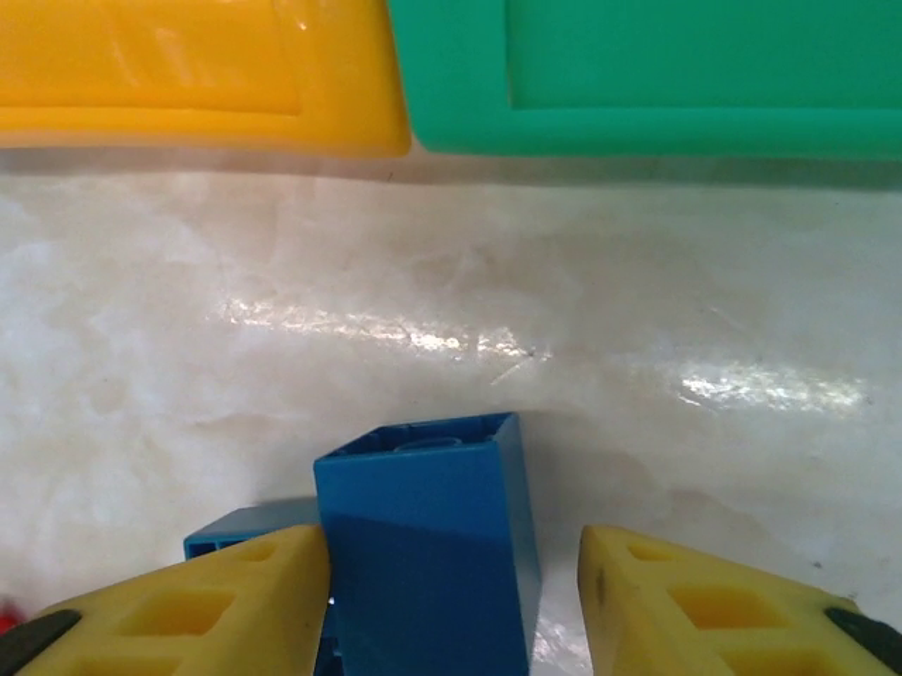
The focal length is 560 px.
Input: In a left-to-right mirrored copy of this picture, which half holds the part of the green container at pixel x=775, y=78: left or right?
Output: left
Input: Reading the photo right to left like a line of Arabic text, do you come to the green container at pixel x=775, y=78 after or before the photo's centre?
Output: before
